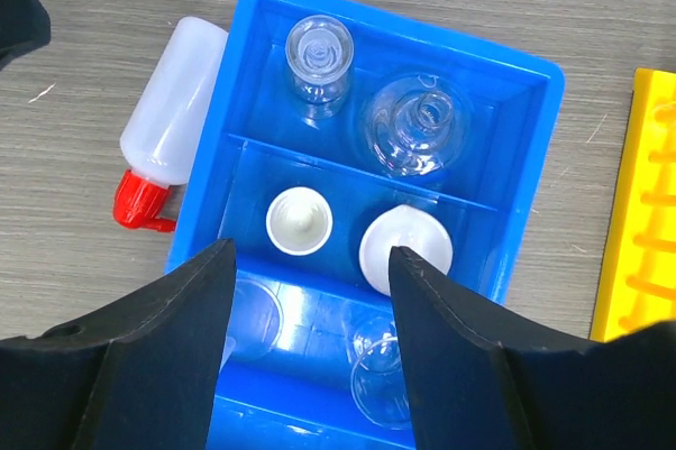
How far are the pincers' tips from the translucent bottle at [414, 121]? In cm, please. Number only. 14.4
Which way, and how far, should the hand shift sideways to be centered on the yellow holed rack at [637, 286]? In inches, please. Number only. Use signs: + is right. 9.4
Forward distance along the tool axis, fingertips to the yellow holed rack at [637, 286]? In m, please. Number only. 0.078
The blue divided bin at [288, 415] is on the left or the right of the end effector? left
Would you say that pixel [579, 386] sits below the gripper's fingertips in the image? yes
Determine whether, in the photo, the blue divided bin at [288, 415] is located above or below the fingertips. below
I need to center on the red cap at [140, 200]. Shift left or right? left
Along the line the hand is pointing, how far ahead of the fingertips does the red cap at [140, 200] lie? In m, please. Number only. 0.111
